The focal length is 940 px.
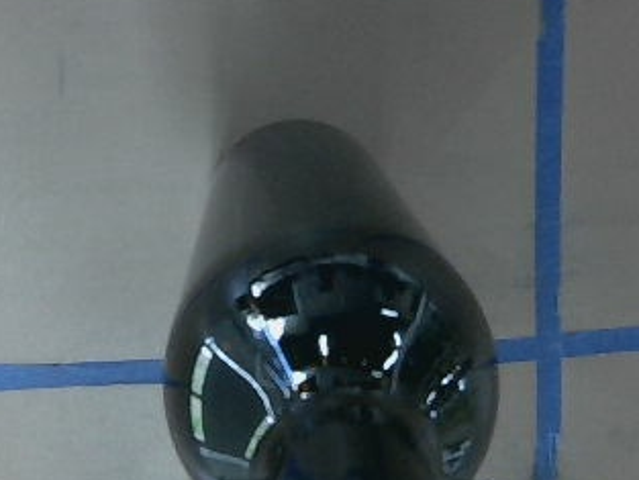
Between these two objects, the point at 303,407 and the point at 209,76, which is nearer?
the point at 303,407

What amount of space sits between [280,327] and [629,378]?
23.2 cm

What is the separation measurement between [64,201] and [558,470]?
0.226 meters

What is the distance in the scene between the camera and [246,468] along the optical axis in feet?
0.649

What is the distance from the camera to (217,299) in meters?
0.215

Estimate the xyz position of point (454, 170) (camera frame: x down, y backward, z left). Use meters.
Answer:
(-0.026, -0.359, -0.051)

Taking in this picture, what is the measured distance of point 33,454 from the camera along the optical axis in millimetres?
372

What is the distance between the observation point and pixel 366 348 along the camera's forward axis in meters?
0.196

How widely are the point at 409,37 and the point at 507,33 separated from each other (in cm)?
3.7

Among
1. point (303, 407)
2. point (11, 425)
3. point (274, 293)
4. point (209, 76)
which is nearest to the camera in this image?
point (303, 407)

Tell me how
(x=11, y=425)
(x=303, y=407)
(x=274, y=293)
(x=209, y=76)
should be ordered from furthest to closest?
1. (x=11, y=425)
2. (x=209, y=76)
3. (x=274, y=293)
4. (x=303, y=407)

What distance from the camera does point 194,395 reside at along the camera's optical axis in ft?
0.687

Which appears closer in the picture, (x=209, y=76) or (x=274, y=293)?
(x=274, y=293)

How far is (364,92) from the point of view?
1.144 feet

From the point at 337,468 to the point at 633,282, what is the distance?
24.7cm

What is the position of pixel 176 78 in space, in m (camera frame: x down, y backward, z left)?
(-0.059, -0.341, 0.052)

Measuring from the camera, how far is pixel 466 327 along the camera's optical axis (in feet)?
0.707

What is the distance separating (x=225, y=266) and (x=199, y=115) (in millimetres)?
134

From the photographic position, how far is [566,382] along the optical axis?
38.5cm

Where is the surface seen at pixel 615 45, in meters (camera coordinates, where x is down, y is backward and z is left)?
(-0.073, -0.353, -0.110)

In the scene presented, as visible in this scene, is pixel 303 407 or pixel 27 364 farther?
pixel 27 364

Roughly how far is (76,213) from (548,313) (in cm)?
18.7

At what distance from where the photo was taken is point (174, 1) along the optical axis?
334 millimetres
